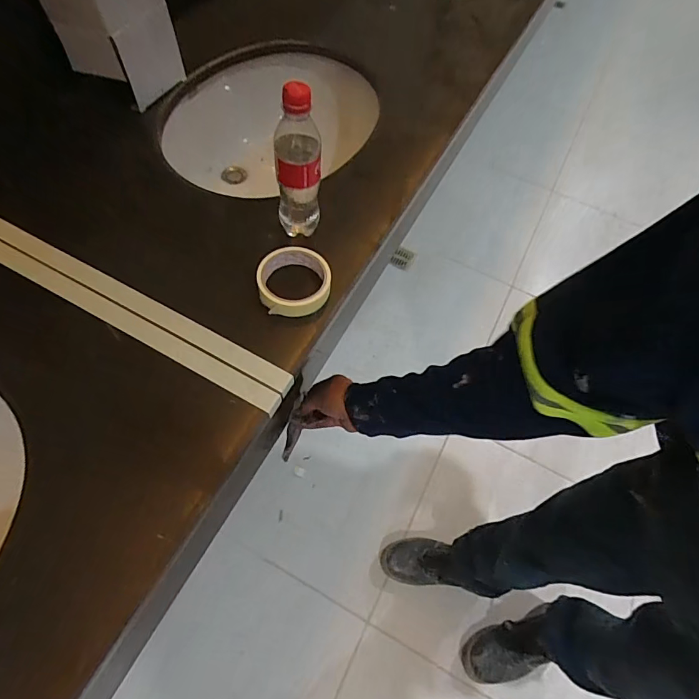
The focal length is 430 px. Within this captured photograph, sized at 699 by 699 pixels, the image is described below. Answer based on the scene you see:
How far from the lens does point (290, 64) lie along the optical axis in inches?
33.24

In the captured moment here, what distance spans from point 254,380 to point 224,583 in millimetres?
850

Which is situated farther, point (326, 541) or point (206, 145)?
point (326, 541)

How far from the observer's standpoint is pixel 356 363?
57.01 inches

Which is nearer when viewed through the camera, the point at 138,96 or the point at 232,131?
the point at 138,96

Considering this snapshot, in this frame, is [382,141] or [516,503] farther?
[516,503]

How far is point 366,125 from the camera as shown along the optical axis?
2.853 ft

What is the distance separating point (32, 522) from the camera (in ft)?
1.380

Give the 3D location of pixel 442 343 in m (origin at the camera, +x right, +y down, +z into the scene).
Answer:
(0.322, -0.021, 1.492)

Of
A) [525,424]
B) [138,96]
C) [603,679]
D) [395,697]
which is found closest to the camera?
[525,424]

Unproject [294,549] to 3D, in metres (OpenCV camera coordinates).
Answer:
(-0.148, 0.538, 1.153)

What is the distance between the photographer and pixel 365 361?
4.766 feet

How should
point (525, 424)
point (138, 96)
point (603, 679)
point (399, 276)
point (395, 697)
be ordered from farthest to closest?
1. point (399, 276)
2. point (395, 697)
3. point (603, 679)
4. point (138, 96)
5. point (525, 424)

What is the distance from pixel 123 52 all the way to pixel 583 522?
945 millimetres

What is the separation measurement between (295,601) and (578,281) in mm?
1094

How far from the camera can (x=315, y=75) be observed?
0.845m

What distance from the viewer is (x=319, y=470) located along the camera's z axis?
124.9 centimetres

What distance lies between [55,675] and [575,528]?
0.649 metres

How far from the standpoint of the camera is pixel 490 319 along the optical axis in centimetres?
154.9

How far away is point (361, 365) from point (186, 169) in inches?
31.47

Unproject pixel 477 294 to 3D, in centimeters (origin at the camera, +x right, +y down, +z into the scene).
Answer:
(48.4, -20.7, 162.8)

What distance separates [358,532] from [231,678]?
0.445 meters

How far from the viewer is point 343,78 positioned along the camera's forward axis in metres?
0.838
